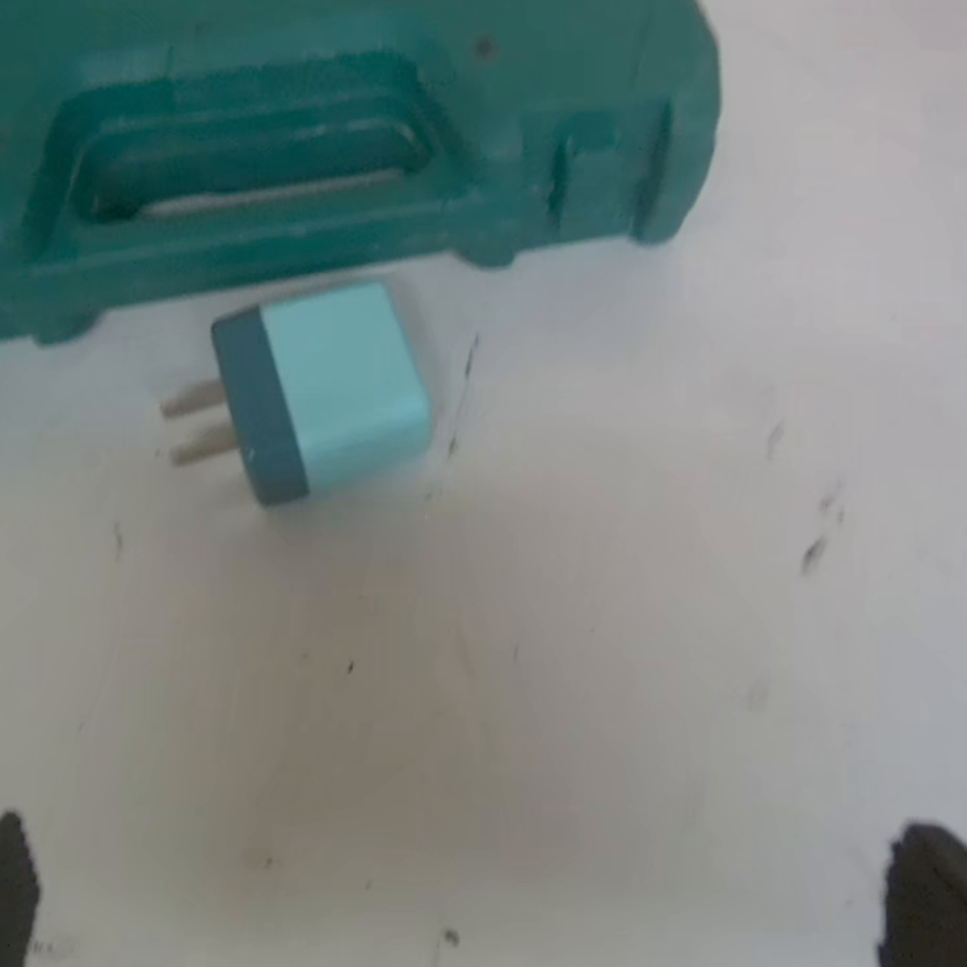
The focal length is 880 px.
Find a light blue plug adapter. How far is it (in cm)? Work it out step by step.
Location: (323, 394)
Opposite edges: (265, 305), (319, 491)
Size in pixels = √((319 - 265)² + (491 - 305)²) = 194 px
Actual size ≈ 4.3 cm
Depth = focal length · actual size / size in pixels = 880 · 4.3 / 194 = 19.5 cm
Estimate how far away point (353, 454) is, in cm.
20.4
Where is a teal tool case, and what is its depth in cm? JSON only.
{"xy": [210, 37], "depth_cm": 21.8}
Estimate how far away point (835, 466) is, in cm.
22.3
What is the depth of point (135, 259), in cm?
20.9
